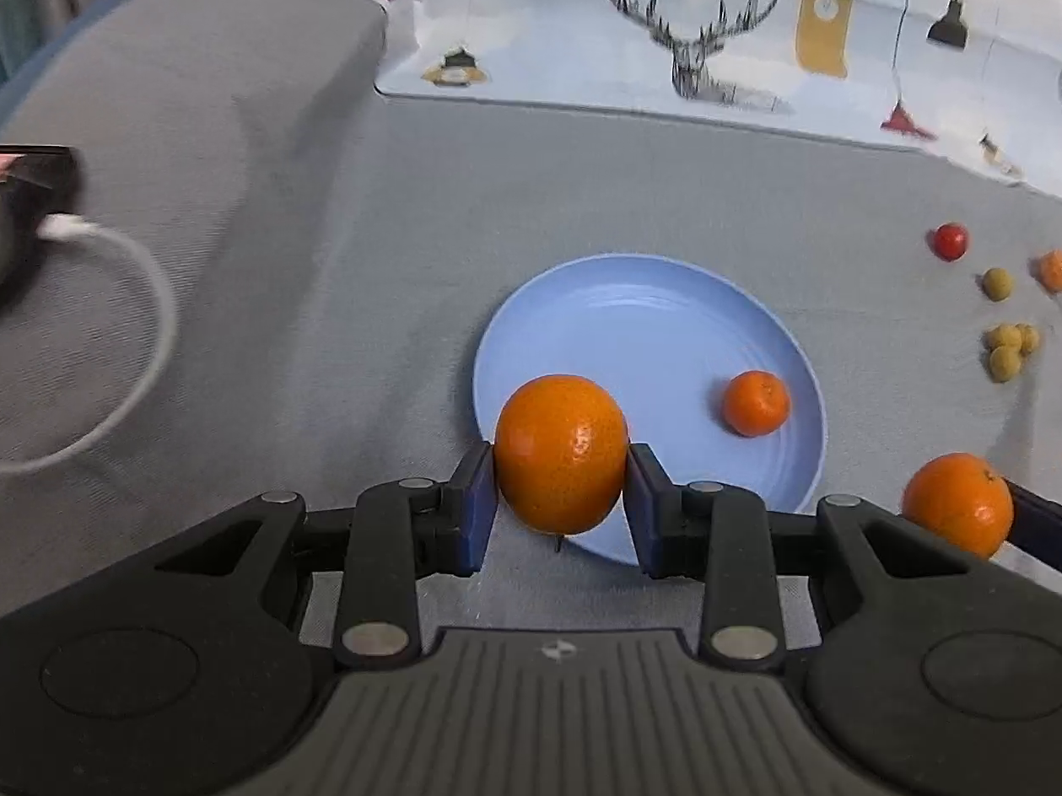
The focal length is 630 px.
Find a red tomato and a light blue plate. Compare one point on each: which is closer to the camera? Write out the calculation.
Red tomato: pixel (950, 239), depth ≈ 45.9 cm
Light blue plate: pixel (659, 330), depth ≈ 37.3 cm
Comparison: 37.3 < 45.9
Closer to the camera: light blue plate
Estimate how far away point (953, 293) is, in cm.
44.2
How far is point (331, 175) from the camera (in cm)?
39.3
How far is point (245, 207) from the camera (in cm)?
27.6
